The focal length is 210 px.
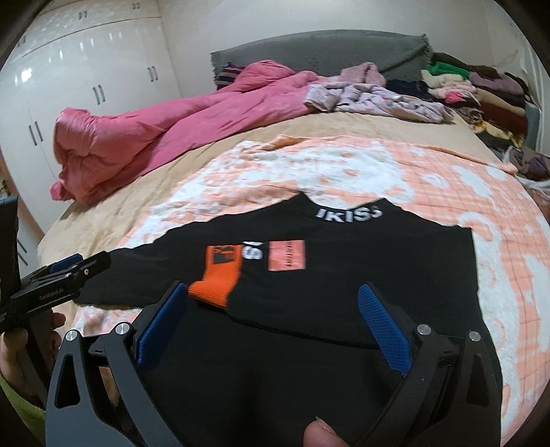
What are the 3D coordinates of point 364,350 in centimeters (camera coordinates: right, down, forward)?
(8.3, 11.3, 15.4)

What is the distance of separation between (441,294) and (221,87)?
7.166 feet

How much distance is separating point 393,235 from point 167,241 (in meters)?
0.334

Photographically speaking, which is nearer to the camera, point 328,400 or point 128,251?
point 328,400

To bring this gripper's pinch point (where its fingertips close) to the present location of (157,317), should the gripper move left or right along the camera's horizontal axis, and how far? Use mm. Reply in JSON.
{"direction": "left", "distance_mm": 51}

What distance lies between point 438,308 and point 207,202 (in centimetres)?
38.5

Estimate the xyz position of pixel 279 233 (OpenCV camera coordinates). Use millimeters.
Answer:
(7, 10, 283)

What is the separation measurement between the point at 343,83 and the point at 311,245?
0.961 metres

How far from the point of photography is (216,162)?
0.564m

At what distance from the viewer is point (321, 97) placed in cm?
79.6

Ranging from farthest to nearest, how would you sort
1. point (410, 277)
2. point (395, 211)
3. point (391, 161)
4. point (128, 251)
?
point (391, 161) → point (128, 251) → point (395, 211) → point (410, 277)

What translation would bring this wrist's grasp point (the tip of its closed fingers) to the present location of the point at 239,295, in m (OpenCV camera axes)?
(-0.036, 0.035, 0.077)

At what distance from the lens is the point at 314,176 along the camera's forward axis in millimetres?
378

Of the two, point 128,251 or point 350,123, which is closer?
point 128,251

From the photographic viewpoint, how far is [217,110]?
0.807 m

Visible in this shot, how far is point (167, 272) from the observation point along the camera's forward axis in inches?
10.18

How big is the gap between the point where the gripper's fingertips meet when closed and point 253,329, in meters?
0.093

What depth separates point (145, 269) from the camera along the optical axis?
0.898 feet

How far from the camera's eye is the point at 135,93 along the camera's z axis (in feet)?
5.408

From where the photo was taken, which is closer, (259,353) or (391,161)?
(259,353)

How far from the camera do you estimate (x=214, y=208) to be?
0.366 metres

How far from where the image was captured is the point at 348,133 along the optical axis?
58.0 cm

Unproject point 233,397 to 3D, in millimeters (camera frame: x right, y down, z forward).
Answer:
(-36, 154, 140)

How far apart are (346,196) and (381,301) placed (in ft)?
0.899

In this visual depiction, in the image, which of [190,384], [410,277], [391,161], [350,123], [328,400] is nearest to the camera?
[328,400]

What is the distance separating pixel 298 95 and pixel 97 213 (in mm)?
962

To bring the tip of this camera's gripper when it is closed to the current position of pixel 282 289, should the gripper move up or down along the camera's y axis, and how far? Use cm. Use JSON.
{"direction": "down", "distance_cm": 3.0}
